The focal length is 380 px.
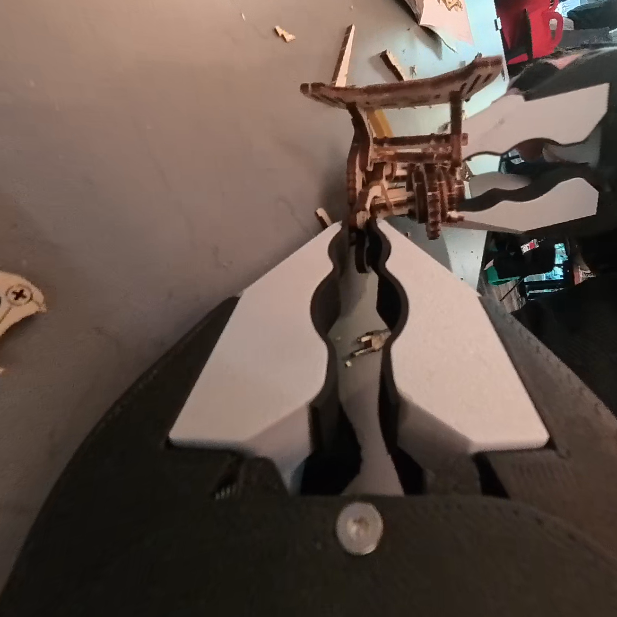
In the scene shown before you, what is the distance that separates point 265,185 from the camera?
129 mm

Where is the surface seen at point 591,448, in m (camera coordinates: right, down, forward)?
(0.046, 0.023, 0.059)

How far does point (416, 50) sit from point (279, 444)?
0.963 ft

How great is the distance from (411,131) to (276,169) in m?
0.14

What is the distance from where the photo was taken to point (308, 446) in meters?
0.08

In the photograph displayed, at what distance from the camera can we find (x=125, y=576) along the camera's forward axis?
5.3 cm

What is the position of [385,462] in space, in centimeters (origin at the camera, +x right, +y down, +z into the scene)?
(3.9, 7.1, 18.5)

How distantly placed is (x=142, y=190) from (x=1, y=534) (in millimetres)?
71

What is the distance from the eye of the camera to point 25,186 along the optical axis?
0.08 meters

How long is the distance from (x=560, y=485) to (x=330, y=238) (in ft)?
0.27

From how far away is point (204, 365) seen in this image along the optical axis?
3.24 inches

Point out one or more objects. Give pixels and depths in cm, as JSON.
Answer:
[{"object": "grey table", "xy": [104, 55], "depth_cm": 9.0}, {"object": "wooden model", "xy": [404, 162], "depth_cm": 13.6}]

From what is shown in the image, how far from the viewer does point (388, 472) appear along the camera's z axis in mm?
187

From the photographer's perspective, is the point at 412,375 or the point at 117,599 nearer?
the point at 117,599

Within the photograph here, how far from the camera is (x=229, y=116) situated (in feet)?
0.39

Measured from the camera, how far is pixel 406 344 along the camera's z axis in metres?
0.08

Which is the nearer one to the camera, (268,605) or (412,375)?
(268,605)
